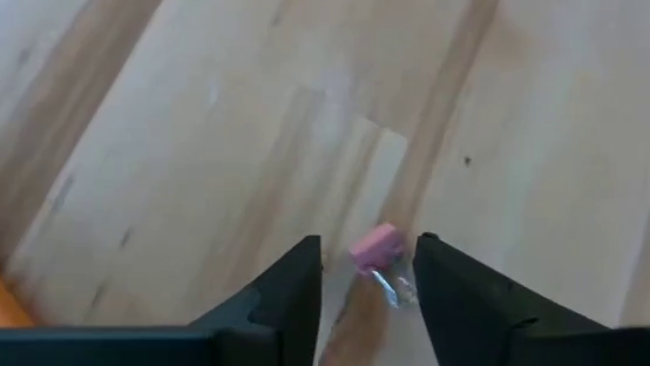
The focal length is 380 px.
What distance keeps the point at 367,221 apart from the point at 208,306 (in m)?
0.05

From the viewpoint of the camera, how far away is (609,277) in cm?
12.6

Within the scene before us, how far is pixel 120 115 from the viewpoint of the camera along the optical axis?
0.11 metres

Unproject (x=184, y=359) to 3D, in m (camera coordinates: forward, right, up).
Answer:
(0.036, -0.013, -0.017)

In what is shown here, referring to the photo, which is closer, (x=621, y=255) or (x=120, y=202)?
(x=120, y=202)

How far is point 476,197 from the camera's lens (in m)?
0.12

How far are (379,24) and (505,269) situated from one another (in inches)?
3.54

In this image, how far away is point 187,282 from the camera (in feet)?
0.35

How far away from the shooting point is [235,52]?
11.6 centimetres

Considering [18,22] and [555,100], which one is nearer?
[18,22]

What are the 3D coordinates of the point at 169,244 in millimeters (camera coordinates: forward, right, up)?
(107, -43, -17)

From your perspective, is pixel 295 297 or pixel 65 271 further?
pixel 65 271

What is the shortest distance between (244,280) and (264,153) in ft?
0.12

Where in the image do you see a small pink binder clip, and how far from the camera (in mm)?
(374, 251), 114 mm

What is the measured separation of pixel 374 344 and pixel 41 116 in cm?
11.4

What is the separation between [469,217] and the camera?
121 mm

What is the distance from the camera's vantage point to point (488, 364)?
0.07 m

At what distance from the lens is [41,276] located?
102 millimetres
